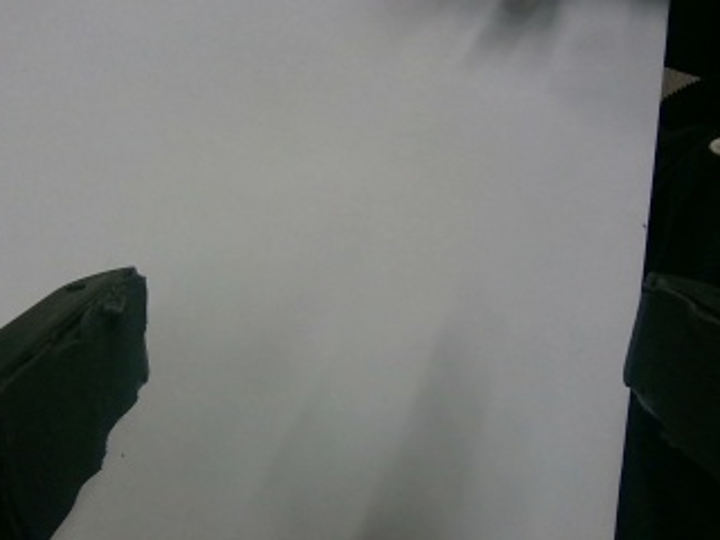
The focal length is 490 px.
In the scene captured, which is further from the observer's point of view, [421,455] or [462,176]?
[462,176]

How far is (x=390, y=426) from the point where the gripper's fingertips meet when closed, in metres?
0.060

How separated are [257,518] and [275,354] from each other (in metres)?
0.048

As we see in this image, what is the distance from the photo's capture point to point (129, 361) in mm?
85

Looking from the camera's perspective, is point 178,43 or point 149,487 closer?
point 149,487

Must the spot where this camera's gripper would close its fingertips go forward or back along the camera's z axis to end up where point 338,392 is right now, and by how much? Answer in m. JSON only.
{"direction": "forward", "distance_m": 0.042}

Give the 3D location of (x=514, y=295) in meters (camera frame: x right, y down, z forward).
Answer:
(0.057, 0.010, 0.184)

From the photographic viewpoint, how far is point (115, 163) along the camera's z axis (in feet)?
0.634

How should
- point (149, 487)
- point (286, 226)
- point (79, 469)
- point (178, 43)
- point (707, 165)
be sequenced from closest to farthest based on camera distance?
1. point (79, 469)
2. point (149, 487)
3. point (286, 226)
4. point (178, 43)
5. point (707, 165)

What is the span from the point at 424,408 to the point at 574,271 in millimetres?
87

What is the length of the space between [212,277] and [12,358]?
0.110 meters

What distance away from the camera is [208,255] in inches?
6.88

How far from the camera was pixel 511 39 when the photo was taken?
0.286 m

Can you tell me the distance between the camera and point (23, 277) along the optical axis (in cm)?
15.9

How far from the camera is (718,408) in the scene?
2.76 inches

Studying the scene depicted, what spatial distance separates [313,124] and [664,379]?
180mm

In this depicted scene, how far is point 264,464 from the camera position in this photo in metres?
0.138

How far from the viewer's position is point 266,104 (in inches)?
8.88

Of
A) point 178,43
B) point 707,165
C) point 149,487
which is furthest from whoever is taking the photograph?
point 707,165

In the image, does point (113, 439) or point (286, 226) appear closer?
point (113, 439)

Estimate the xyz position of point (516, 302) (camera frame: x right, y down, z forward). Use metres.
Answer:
(0.058, 0.012, 0.183)

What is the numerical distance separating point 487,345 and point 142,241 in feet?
0.420

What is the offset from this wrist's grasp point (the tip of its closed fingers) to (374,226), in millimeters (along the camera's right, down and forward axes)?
(0, -19, 81)

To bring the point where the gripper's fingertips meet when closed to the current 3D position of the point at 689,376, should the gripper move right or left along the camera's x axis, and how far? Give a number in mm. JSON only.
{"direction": "right", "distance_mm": 44}

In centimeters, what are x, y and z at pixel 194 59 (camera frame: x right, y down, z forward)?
(-8.2, -10.4, 23.7)

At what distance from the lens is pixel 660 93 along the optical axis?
0.904ft

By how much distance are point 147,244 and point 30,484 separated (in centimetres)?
12.3
